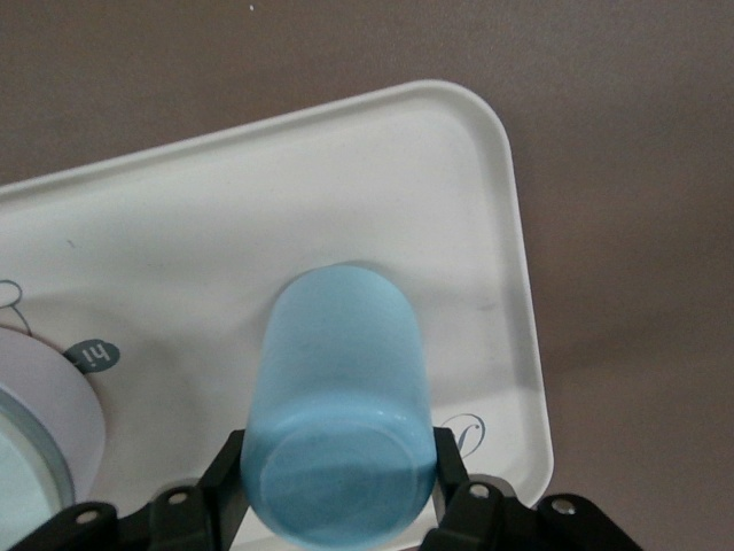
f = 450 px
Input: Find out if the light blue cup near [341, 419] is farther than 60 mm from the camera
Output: yes
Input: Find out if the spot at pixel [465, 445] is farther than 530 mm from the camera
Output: no
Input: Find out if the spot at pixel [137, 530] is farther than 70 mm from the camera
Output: yes
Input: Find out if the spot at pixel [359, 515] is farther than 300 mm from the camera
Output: no
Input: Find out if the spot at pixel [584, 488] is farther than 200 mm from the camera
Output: yes
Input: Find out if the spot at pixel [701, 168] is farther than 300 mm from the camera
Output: no
